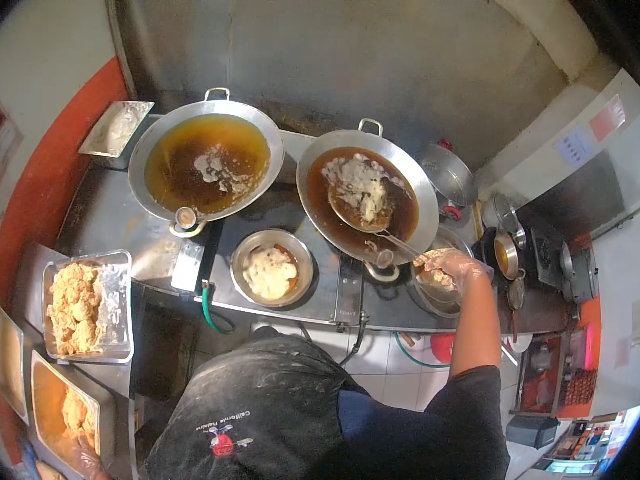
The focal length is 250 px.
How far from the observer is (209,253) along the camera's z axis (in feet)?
2.396

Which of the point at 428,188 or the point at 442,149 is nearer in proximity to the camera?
the point at 428,188

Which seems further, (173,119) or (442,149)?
(442,149)

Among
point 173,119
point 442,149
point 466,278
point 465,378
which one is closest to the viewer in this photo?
point 465,378

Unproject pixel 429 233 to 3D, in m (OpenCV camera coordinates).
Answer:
(0.348, -0.021, 0.721)

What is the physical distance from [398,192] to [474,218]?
2.343ft

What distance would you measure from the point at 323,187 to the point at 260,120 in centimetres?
30.9

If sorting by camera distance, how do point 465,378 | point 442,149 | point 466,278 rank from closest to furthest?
point 465,378 < point 466,278 < point 442,149

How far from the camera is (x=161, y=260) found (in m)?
0.714

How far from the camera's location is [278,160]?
0.685 metres

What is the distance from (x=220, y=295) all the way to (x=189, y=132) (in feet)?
1.810

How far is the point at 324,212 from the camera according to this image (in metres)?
0.691

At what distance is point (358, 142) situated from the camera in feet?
2.681

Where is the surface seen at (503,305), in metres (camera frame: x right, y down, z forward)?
(0.991, 0.343, 1.004)

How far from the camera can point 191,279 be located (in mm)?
666

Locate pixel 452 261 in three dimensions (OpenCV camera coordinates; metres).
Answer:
(0.285, 0.045, 0.471)

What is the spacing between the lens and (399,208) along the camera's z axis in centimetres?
77.9

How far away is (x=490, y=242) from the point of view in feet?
3.133

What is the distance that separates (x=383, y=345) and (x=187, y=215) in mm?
1405

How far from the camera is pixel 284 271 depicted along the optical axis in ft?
2.679

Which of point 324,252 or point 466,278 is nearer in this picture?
point 466,278

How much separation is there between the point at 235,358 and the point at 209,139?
0.642 meters

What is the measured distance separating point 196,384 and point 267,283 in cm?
47.4
